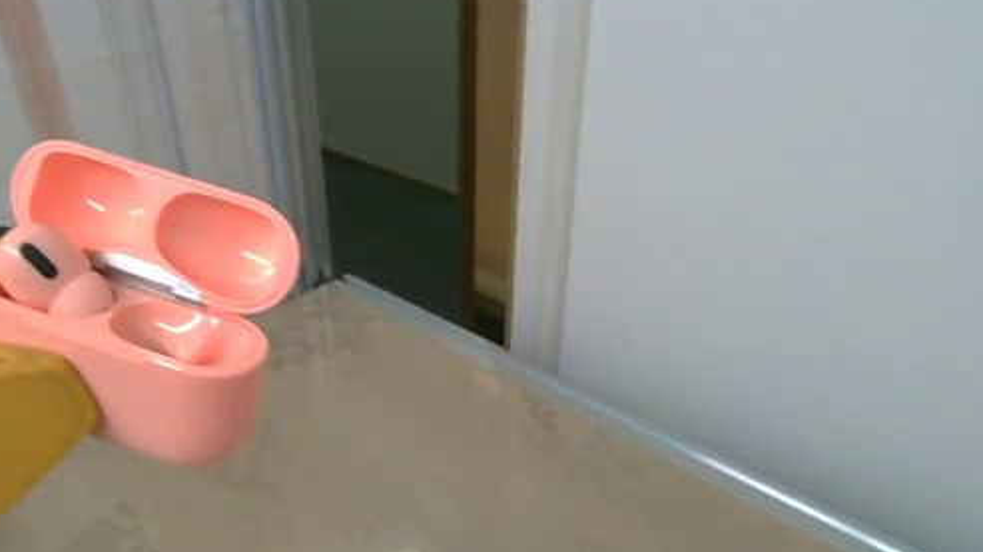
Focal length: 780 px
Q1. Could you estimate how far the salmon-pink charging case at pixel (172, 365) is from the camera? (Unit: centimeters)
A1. about 13.6 centimeters

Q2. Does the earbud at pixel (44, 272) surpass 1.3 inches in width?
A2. no

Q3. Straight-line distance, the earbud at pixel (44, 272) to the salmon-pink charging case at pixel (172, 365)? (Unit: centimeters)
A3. about 3.2 centimeters

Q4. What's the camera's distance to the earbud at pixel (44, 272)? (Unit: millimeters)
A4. about 144 millimeters

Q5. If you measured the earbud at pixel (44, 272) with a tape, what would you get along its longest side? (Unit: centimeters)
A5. about 2.1 centimeters

